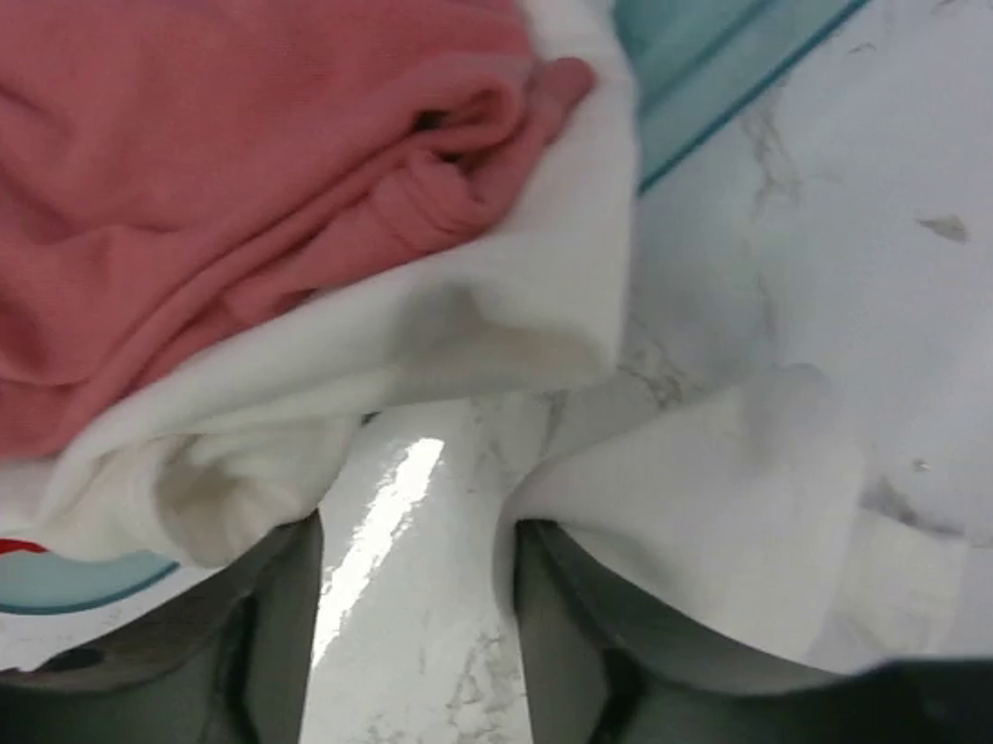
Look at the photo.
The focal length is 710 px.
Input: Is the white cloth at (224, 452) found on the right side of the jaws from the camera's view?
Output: no
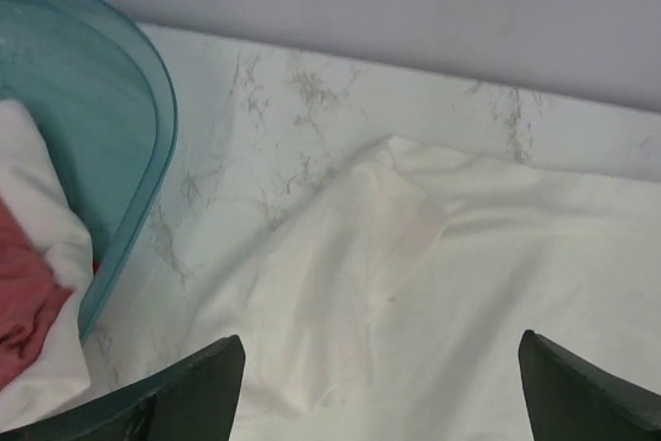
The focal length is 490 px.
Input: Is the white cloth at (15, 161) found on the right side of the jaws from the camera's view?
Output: no
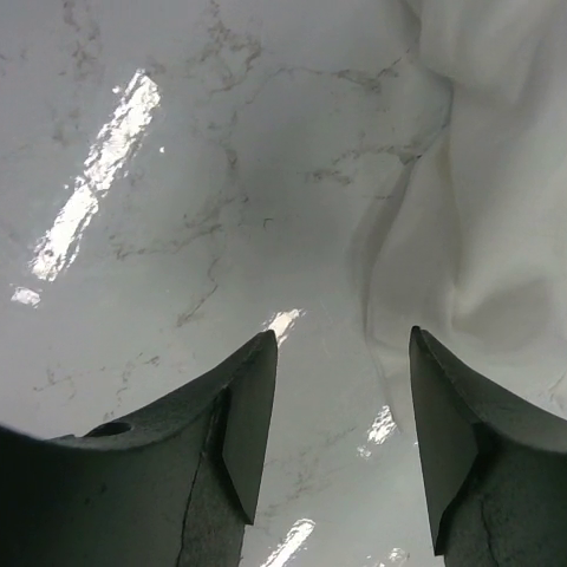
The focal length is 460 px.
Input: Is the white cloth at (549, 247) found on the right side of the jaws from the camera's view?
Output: yes
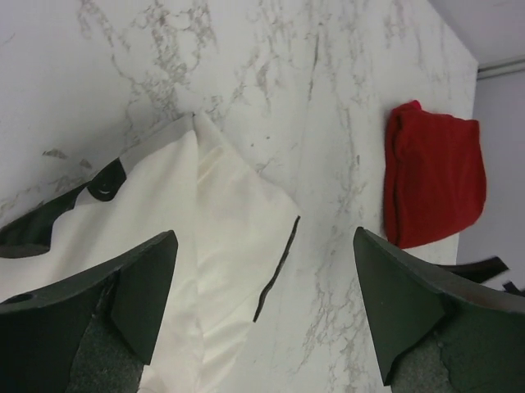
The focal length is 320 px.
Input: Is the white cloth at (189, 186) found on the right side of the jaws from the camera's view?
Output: no
